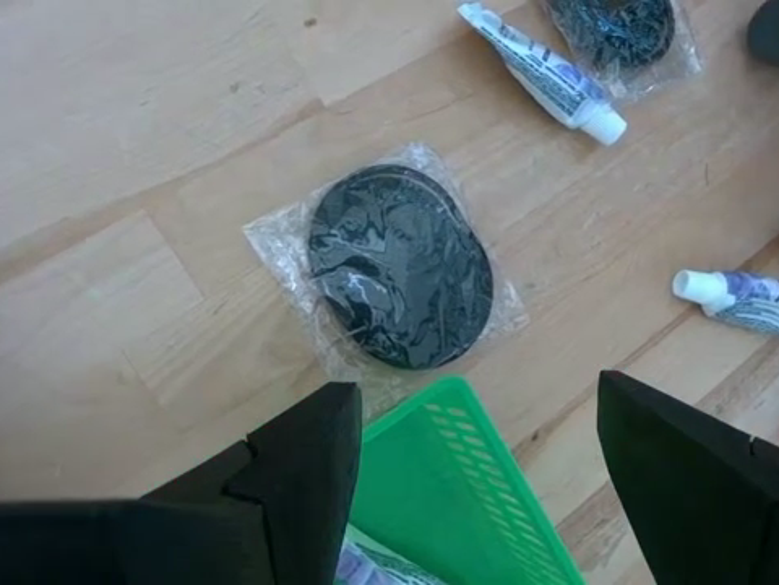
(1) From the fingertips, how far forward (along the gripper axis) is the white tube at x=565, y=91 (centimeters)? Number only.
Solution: 17.8
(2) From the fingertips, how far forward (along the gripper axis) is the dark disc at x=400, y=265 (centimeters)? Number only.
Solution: 13.8
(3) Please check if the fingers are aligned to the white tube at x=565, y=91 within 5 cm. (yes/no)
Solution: No
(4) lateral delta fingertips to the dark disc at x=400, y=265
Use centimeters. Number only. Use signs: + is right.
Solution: -2.3
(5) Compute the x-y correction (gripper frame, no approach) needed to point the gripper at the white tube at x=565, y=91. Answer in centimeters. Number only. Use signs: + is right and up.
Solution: (5.6, 6.3)
